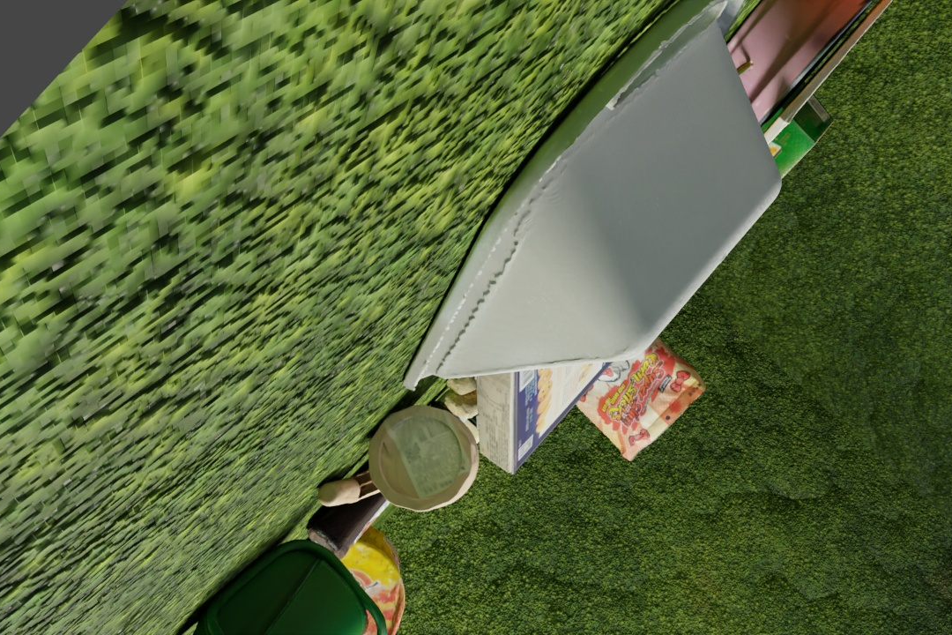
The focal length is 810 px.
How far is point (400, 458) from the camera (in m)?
0.60
